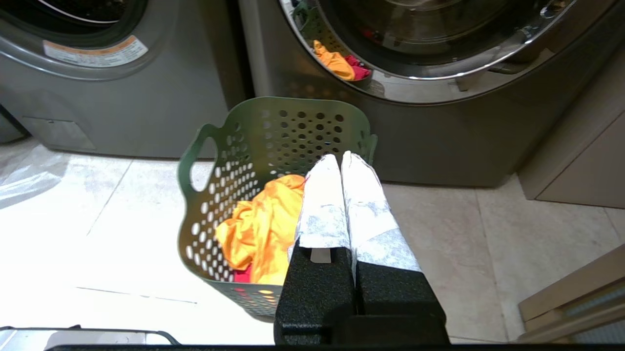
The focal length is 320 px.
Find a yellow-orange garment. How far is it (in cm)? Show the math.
Pixel: (330, 59)
Endpoints: (313, 44), (354, 77)
Apparent size = √((354 - 313)² + (77 - 44)²) = 53 px
Actual size ≈ 10.2 cm
Distance = focal length · actual size / apparent size = 320 · 10.2 / 53 = 61.6 cm
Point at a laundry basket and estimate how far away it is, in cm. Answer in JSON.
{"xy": [279, 132], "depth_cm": 71.0}
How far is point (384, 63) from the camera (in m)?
0.59
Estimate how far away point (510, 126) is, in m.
0.68
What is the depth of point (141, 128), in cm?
84.2
